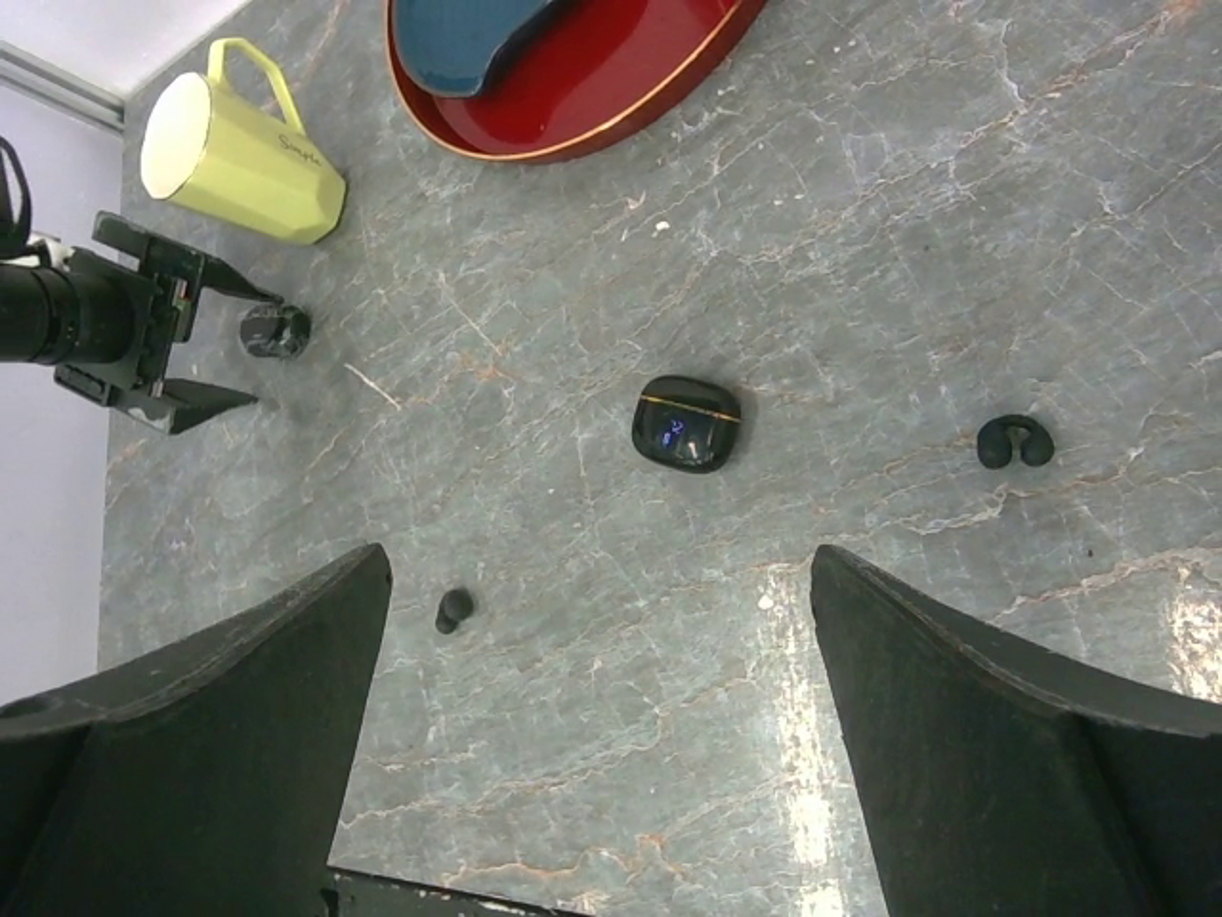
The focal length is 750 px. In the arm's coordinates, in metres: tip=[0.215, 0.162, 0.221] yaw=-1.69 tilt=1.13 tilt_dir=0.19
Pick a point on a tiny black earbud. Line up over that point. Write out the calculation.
Tiny black earbud: pixel (995, 440)
Where the gripper would land: (868, 573)
Gap right in the picture ≈ 0.055 m
Gap up in the picture ≈ 0.051 m
Picture right, in the arm's axes = (cos(yaw), sin(yaw)) = (cos(-1.69), sin(-1.69)) = (-0.119, -0.993)
Picture up, in the arm's axes = (-sin(yaw), cos(yaw)) = (0.993, -0.119)
Move = gap right × picture right + gap up × picture up = 0.055 × (-0.119, -0.993) + 0.051 × (0.993, -0.119) = (0.044, -0.061) m
New position = tip + move = (0.215, 0.162) + (0.044, -0.061) = (0.259, 0.101) m
Distance to move = √(0.044² + (-0.061)²) = 0.075 m
Lined up before the move (within 0.02 m)? 0.075 ≥ 0.02, so no
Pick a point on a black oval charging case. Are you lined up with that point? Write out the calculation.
Black oval charging case: pixel (684, 425)
Where the gripper would land: (868, 573)
Gap right in the picture ≈ -0.074 m
Gap up in the picture ≈ 0.071 m
Picture right, in the arm's axes = (cos(yaw), sin(yaw)) = (cos(-1.69), sin(-1.69)) = (-0.119, -0.993)
Picture up, in the arm's axes = (-sin(yaw), cos(yaw)) = (0.993, -0.119)
Move = gap right × picture right + gap up × picture up = -0.074 × (-0.119, -0.993) + 0.071 × (0.993, -0.119) = (0.079, 0.065) m
New position = tip + move = (0.215, 0.162) + (0.079, 0.065) = (0.294, 0.227) m
Distance to move = √(0.079² + 0.065²) = 0.102 m
Lined up (within 0.02 m)? 0.102 ≥ 0.02, so no
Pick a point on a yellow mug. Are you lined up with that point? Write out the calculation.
Yellow mug: pixel (218, 157)
Where the gripper would land: (868, 573)
Gap right in the picture ≈ -0.343 m
Gap up in the picture ≈ 0.259 m
Picture right, in the arm's axes = (cos(yaw), sin(yaw)) = (cos(-1.69), sin(-1.69)) = (-0.119, -0.993)
Picture up, in the arm's axes = (-sin(yaw), cos(yaw)) = (0.993, -0.119)
Move = gap right × picture right + gap up × picture up = -0.343 × (-0.119, -0.993) + 0.259 × (0.993, -0.119) = (0.298, 0.310) m
New position = tip + move = (0.215, 0.162) + (0.298, 0.310) = (0.513, 0.472) m
Distance to move = √(0.298² + 0.310²) = 0.430 m
Lined up (within 0.02 m)? 0.430 ≥ 0.02, so no
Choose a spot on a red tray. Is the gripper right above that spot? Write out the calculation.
Red tray: pixel (617, 62)
Where the gripper would land: (868, 573)
Gap right in the picture ≈ -0.115 m
Gap up in the picture ≈ 0.289 m
Picture right, in the arm's axes = (cos(yaw), sin(yaw)) = (cos(-1.69), sin(-1.69)) = (-0.119, -0.993)
Picture up, in the arm's axes = (-sin(yaw), cos(yaw)) = (0.993, -0.119)
Move = gap right × picture right + gap up × picture up = -0.115 × (-0.119, -0.993) + 0.289 × (0.993, -0.119) = (0.301, 0.080) m
New position = tip + move = (0.215, 0.162) + (0.301, 0.080) = (0.516, 0.242) m
Distance to move = √(0.301² + 0.080²) = 0.311 m
Lined up (within 0.02 m)? 0.311 ≥ 0.02, so no
